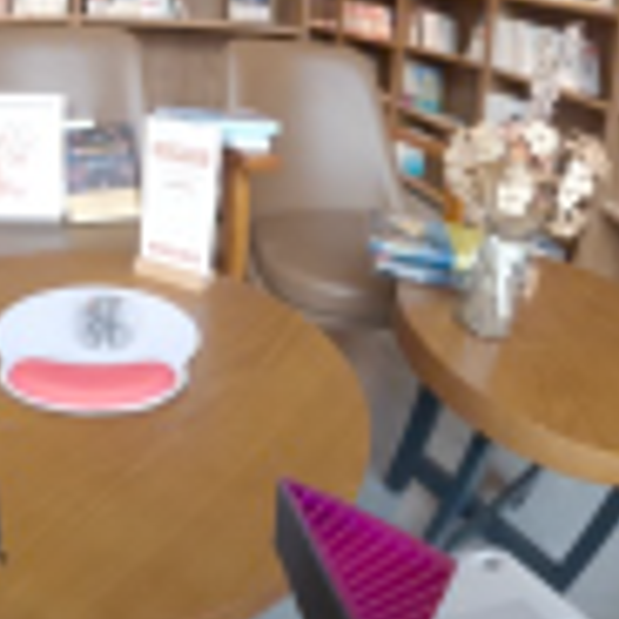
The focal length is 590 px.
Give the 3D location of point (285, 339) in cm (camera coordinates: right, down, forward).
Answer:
(-2.7, 3.6, 71.5)

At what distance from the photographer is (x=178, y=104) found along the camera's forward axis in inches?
94.76

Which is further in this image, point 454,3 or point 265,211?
point 454,3

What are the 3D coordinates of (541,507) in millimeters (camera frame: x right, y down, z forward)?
(606, 483, 1318)

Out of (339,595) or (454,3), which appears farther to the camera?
(454,3)

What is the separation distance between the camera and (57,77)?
118.3 cm

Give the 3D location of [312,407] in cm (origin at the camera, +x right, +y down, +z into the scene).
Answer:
(0.6, 10.0, 60.9)

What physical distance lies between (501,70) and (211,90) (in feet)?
4.504

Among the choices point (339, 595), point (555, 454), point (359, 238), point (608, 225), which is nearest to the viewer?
point (339, 595)

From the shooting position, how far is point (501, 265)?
0.766 metres

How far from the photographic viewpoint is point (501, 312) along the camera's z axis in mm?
789

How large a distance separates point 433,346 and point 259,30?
1.882 m

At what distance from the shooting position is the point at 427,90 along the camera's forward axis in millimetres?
3347

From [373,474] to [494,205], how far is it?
0.821 metres

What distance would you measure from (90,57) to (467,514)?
1.310m

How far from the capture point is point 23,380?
0.524 metres

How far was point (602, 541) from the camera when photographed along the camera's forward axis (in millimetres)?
900

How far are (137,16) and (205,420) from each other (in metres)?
1.879

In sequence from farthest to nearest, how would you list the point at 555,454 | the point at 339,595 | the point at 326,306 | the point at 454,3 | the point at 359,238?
the point at 454,3 > the point at 359,238 > the point at 326,306 > the point at 555,454 > the point at 339,595

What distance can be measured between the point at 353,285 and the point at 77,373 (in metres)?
0.665

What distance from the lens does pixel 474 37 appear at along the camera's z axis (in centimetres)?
270.8

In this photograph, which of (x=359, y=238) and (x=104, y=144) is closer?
(x=104, y=144)

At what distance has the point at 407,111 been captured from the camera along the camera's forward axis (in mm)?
3410
